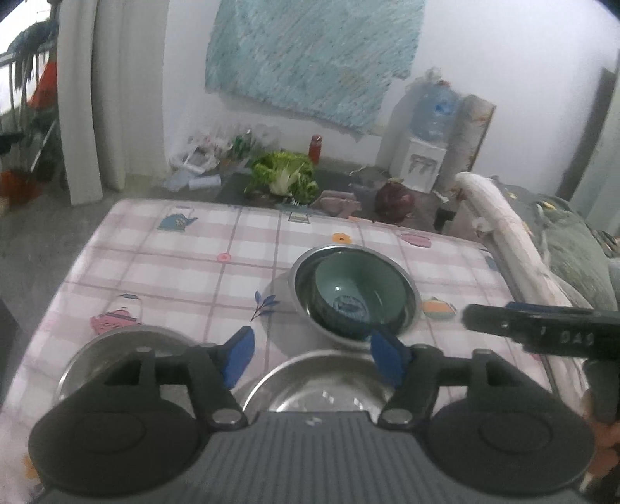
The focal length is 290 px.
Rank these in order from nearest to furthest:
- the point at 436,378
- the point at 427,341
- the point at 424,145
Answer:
the point at 436,378 → the point at 427,341 → the point at 424,145

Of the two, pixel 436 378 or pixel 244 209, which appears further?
pixel 244 209

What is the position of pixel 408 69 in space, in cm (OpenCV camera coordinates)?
(65.6, -131.0, 154.4)

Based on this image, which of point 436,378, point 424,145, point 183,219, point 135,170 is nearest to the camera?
point 436,378

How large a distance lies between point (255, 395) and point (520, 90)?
2.451 m

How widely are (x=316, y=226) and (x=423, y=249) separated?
0.211m

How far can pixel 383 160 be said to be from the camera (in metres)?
2.035

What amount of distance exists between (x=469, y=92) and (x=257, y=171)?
5.987 feet

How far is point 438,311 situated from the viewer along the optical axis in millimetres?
407

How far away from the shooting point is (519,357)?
355mm

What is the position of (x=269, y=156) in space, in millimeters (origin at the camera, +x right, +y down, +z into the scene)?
(-97, -253, 640)

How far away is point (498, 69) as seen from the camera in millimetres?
1382

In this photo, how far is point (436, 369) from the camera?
0.080 meters

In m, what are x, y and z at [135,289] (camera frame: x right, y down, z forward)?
(-0.237, 0.034, 0.339)

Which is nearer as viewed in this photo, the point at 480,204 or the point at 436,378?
the point at 436,378

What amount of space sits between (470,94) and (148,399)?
88.40 inches

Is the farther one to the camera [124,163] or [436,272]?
[124,163]

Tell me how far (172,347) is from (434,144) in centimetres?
192.8

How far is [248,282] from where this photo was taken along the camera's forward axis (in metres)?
0.389

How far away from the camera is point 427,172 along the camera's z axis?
1.817 meters

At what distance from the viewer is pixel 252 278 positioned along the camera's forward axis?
0.395 metres

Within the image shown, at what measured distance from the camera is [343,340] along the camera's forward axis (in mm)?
287

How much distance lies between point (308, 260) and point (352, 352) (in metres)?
0.136
